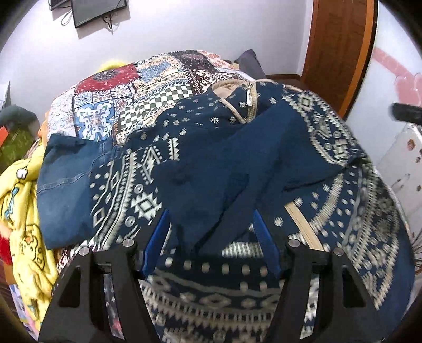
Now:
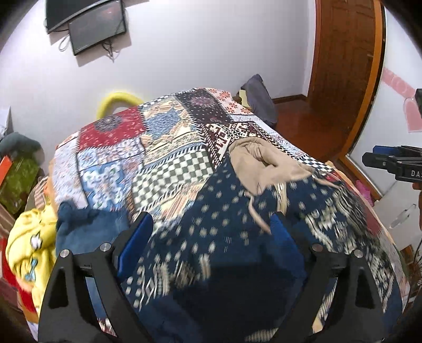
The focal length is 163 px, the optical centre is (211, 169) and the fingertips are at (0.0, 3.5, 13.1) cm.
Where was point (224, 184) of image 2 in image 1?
[201, 97]
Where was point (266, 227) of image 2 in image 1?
[237, 113]
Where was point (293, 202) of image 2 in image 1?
[264, 97]
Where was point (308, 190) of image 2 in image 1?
[279, 91]
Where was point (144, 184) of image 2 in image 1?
[131, 111]
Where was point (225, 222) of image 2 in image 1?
[198, 113]
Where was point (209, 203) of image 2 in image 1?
[186, 105]
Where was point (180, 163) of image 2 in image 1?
[165, 93]
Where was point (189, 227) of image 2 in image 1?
[164, 121]
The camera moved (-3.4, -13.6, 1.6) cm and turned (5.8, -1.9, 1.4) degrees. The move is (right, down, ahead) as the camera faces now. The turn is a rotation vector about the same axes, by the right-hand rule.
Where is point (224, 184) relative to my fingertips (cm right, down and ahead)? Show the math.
In image 1: (201, 97)
Lens distortion: too large to triangulate
Estimated depth ≈ 29.1 cm
Right of the camera = (x - centre x) * depth / focal length = (224 - 211) * 29.1 / 163 = 2.3 cm
Down from the camera = (y - centre y) * depth / focal length = (184 - 169) * 29.1 / 163 = 2.7 cm
From the fingertips = (right, down, depth) - fingertips = (2.3, 2.7, 29.1) - (0.0, 3.5, 13.1) = (2.3, -0.8, 16.0) cm
Is that point where the fingertips would close? no
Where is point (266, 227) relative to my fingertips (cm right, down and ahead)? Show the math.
In image 1: (237, 113)
Lens distortion: too large to triangulate
Estimated depth ≈ 20.3 cm
Right of the camera ≈ 7.5 cm
Down from the camera ≈ 7.9 cm
From the fingertips = (right, down, depth) - fingertips = (7.5, 7.9, 20.3) - (0.0, 3.5, 13.1) = (7.5, 4.4, 7.2) cm
Is that point where the fingertips would close? no
